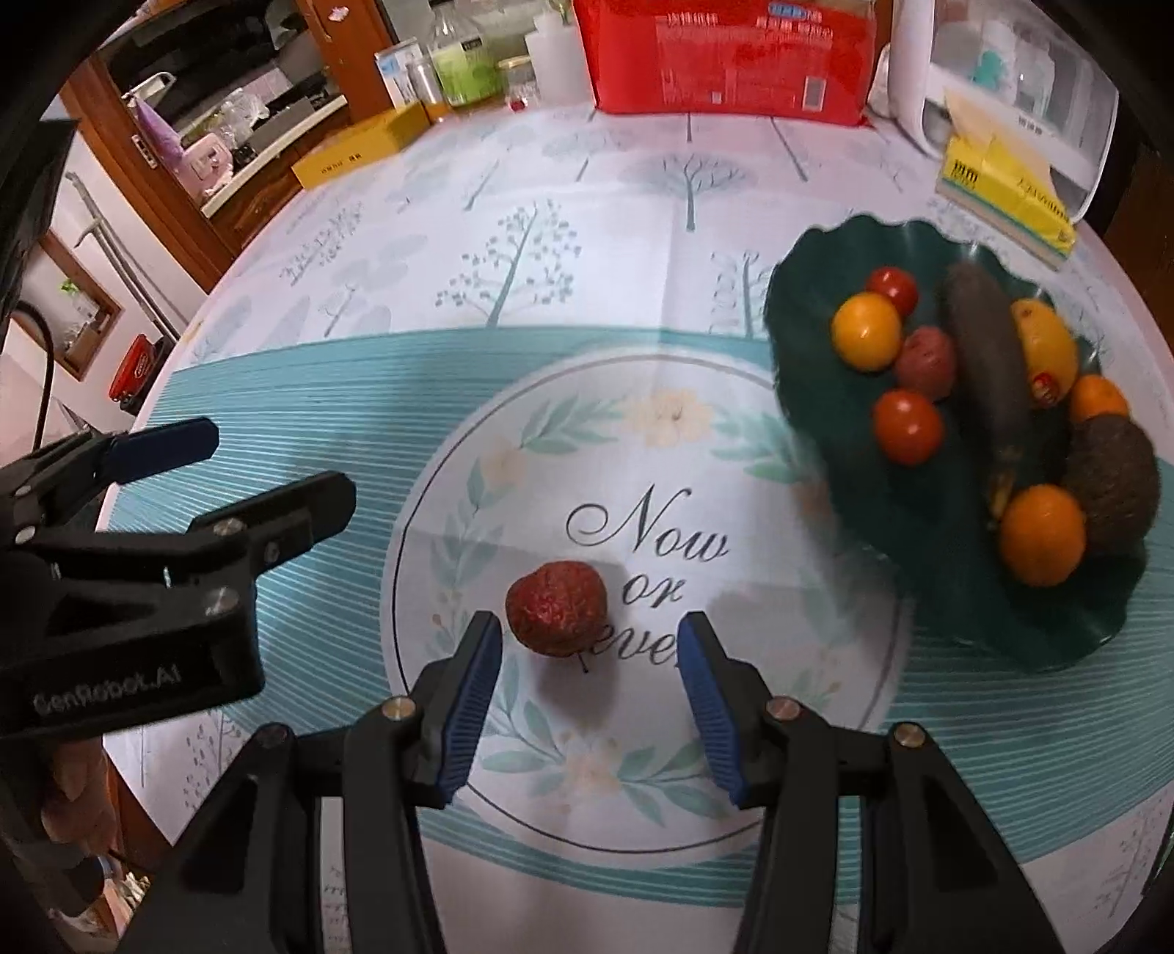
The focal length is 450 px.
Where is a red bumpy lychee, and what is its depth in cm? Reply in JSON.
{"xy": [557, 607], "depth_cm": 12.7}
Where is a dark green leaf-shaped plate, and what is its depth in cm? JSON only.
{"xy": [821, 279], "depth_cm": 17.3}
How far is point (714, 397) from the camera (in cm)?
17.6
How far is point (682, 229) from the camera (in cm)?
22.5
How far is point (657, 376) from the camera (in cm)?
18.5
